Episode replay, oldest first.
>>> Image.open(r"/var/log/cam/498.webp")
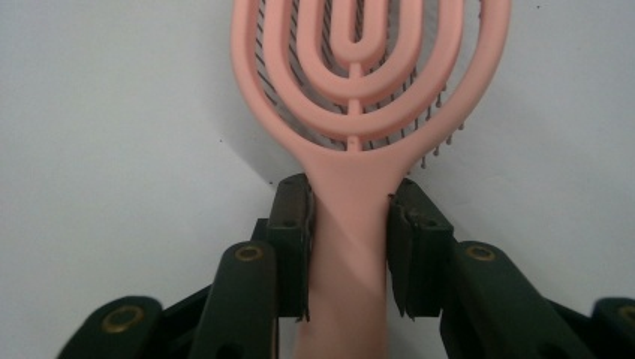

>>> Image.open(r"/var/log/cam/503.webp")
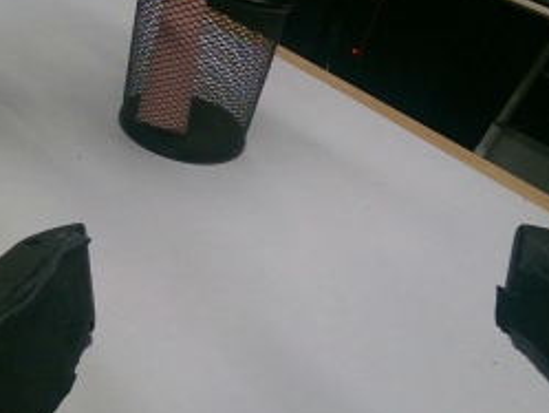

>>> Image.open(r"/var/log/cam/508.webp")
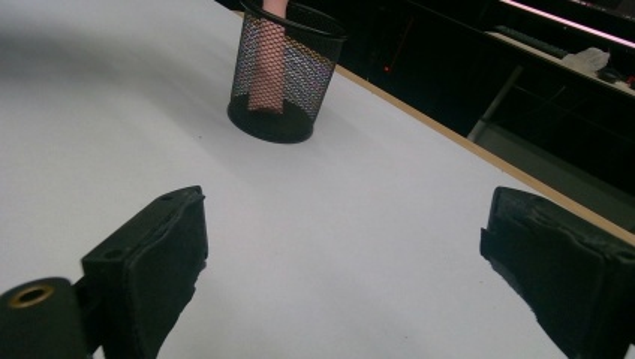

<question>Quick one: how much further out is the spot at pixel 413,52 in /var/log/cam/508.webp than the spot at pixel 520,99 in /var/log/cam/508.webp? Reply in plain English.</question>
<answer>Along the viewing axis, the spot at pixel 413,52 in /var/log/cam/508.webp lies beyond the spot at pixel 520,99 in /var/log/cam/508.webp by 0.282 m.</answer>
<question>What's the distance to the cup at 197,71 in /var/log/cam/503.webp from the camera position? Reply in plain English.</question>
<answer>The picture puts the cup at 197,71 in /var/log/cam/503.webp at a depth of 0.261 m.</answer>
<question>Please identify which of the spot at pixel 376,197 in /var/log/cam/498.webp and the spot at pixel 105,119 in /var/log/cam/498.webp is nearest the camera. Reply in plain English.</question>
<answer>Depth-wise, of the spot at pixel 376,197 in /var/log/cam/498.webp and the spot at pixel 105,119 in /var/log/cam/498.webp, the nearer is the spot at pixel 376,197 in /var/log/cam/498.webp.</answer>
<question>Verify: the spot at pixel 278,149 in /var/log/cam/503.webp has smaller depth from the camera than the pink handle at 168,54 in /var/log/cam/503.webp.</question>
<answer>No.</answer>
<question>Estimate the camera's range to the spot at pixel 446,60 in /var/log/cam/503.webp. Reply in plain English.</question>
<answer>Measured from the camera, the spot at pixel 446,60 in /var/log/cam/503.webp is 1.676 m away.</answer>
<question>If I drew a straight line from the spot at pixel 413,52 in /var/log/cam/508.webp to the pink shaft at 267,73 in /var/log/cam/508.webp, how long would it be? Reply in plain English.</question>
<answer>The segment joining the spot at pixel 413,52 in /var/log/cam/508.webp and the pink shaft at 267,73 in /var/log/cam/508.webp has a length of 1.729 m.</answer>
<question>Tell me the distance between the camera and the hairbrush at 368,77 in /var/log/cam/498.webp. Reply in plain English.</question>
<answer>The depth at the hairbrush at 368,77 in /var/log/cam/498.webp is 0.083 m.</answer>
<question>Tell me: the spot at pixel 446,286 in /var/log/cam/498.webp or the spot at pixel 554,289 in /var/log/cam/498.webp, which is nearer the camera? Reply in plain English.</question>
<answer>In the depth comparison of the spot at pixel 446,286 in /var/log/cam/498.webp and the spot at pixel 554,289 in /var/log/cam/498.webp, the closer one is the spot at pixel 446,286 in /var/log/cam/498.webp.</answer>
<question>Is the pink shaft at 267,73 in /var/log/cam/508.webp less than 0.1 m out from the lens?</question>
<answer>No.</answer>
